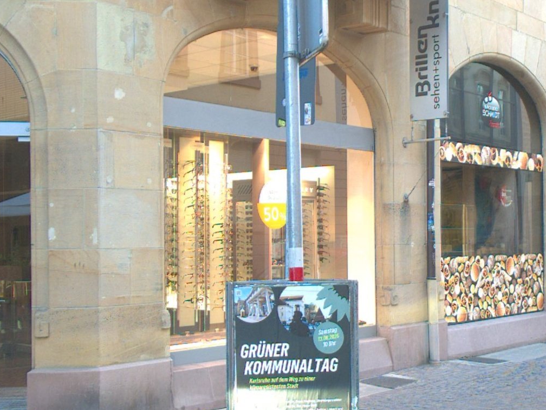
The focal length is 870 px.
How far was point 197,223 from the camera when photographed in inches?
332

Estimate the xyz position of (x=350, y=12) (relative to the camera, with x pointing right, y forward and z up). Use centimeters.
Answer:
(79, 893, 187)

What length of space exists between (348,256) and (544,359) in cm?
271

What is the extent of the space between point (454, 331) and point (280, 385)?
20.8ft

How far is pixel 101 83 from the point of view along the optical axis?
6.88 metres

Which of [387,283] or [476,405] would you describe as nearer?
[476,405]

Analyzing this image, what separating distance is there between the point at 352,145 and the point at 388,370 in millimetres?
2357

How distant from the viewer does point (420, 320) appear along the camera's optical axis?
9942mm

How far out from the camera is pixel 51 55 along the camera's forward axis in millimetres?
6904

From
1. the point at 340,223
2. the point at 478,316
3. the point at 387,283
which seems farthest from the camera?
the point at 478,316

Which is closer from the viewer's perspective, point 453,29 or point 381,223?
point 381,223

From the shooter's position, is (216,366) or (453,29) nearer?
(216,366)

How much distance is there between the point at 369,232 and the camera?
9.94 m

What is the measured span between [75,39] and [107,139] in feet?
2.50

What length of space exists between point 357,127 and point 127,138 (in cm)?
323

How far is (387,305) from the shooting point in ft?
31.7

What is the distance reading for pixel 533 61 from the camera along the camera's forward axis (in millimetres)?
12118

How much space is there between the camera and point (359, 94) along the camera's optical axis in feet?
32.9

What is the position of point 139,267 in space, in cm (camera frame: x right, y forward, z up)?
(-106, 712, -48)

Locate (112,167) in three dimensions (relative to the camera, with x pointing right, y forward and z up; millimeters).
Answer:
(-1240, 6975, 277)

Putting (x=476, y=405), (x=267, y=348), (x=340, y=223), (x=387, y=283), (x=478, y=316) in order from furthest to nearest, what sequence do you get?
(x=478, y=316) > (x=340, y=223) > (x=387, y=283) > (x=476, y=405) > (x=267, y=348)

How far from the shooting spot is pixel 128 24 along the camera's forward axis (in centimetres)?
709

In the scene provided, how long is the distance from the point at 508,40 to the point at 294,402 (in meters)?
8.30
